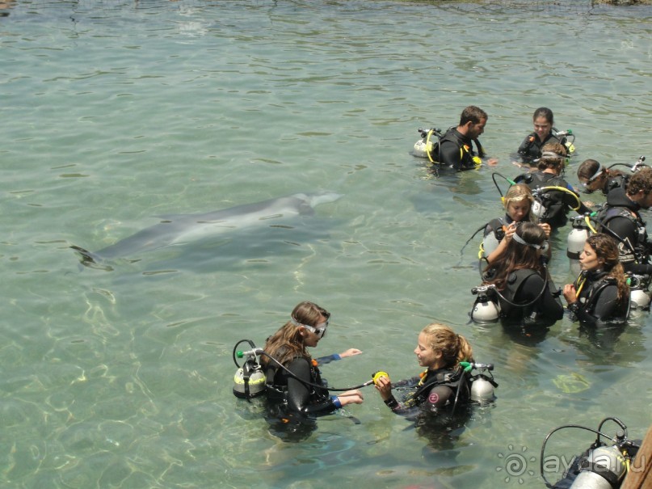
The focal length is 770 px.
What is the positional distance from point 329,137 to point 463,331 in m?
6.14

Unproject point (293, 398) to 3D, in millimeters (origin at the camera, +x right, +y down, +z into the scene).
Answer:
(-228, 1088, 5402)

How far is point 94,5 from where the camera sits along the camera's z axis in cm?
2216

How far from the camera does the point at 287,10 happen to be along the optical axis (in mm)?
22312

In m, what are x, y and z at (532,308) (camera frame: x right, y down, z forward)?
(1.83, 0.57, 6.79)

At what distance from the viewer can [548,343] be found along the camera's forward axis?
22.8 feet

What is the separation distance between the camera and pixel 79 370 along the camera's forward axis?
6.50 metres

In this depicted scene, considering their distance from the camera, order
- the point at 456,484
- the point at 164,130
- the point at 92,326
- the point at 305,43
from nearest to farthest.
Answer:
1. the point at 456,484
2. the point at 92,326
3. the point at 164,130
4. the point at 305,43

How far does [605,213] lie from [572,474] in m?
3.87

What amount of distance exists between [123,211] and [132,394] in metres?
4.09

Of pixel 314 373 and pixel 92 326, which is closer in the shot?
pixel 314 373

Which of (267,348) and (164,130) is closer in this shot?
(267,348)

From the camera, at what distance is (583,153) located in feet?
39.5

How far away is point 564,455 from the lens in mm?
5473

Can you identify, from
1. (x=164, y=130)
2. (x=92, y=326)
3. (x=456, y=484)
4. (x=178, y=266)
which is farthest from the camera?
(x=164, y=130)

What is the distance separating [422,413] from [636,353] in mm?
2417

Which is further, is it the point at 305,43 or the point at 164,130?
the point at 305,43

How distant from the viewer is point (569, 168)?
1145 cm

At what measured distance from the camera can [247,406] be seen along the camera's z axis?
6012mm

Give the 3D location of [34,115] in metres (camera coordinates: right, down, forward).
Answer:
(-4.99, -2.20, 13.12)

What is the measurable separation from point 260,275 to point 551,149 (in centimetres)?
361

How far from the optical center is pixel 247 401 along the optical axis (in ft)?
19.5

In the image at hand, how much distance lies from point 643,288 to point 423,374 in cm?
283
